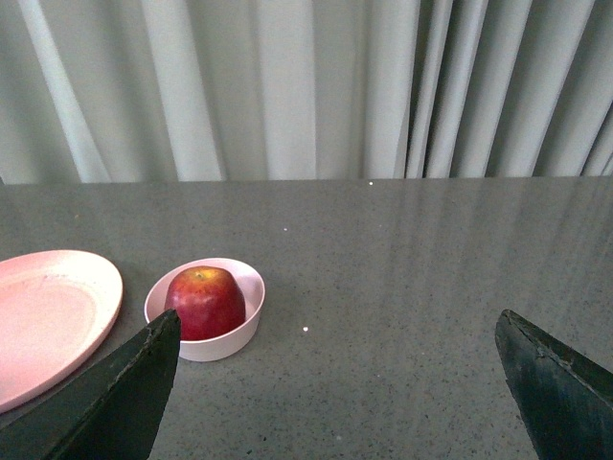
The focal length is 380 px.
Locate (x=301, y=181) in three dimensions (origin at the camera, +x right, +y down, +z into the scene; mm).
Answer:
(-11, -103, 743)

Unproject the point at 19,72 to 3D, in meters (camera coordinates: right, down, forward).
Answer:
(-0.493, -0.279, 0.649)

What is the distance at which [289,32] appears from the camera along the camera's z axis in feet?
1.940

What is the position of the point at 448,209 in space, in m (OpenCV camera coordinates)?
(0.237, -0.042, 0.636)

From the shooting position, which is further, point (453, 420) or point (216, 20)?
point (216, 20)

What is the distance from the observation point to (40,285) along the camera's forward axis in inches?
18.48

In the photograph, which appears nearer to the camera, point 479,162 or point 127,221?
point 127,221

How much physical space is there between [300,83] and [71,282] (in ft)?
1.482

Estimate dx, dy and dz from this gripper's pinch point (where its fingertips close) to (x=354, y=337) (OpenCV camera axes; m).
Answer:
(0.042, 0.085, 0.298)

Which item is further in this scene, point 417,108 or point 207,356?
point 417,108

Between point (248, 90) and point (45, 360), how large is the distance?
1.657 ft

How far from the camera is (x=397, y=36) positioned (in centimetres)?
56.9

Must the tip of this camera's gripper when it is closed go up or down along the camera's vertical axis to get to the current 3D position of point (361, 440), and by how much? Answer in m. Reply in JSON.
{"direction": "down", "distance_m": 0.144}

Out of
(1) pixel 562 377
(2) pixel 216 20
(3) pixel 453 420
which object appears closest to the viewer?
(1) pixel 562 377

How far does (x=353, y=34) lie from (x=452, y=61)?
0.529ft

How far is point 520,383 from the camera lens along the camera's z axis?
89 mm

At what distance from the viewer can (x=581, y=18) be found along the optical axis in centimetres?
55.3

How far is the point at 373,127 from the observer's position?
2.236ft

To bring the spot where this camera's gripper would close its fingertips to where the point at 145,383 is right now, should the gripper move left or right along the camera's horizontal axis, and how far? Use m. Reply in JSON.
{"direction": "left", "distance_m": 0.042}

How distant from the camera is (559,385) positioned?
0.255 ft

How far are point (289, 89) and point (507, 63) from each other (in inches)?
13.59

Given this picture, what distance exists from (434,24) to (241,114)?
348 millimetres

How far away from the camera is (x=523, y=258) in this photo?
0.515 m

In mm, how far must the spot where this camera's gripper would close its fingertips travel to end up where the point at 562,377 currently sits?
50

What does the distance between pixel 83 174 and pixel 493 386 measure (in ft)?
2.532

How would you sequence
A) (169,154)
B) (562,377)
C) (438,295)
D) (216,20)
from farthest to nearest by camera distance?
(169,154) → (216,20) → (438,295) → (562,377)

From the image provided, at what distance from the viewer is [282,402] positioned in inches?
13.24
